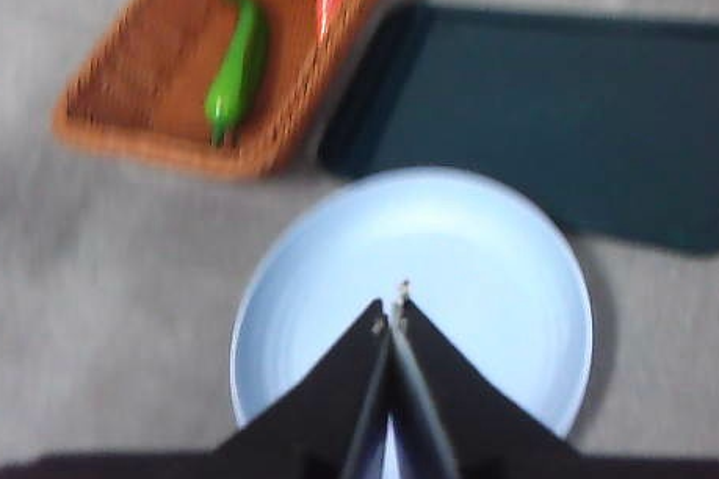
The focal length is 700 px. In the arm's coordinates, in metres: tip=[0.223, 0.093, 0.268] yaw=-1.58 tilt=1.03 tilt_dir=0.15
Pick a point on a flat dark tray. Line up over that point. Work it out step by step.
Flat dark tray: pixel (569, 121)
Spot straight below the gripper: below the picture
Error right in the picture ≈ 0.052 m
Error up in the picture ≈ 0.243 m
Picture right, in the arm's axes = (cos(yaw), sin(yaw)) = (cos(-1.58), sin(-1.58)) = (-0.009, -1.000)
Picture up, in the arm's axes = (-sin(yaw), cos(yaw)) = (1.000, -0.009)
Move = error right × picture right + error up × picture up = 0.052 × (-0.009, -1.000) + 0.243 × (1.000, -0.009) = (0.243, -0.054) m
Target = tip + move = (0.223, 0.093) + (0.243, -0.054) = (0.466, 0.039) m
Distance to move = √(0.243² + (-0.054)²) = 0.249 m
Lined up before moving (within 0.02 m)? 0.249 ≥ 0.02, so no
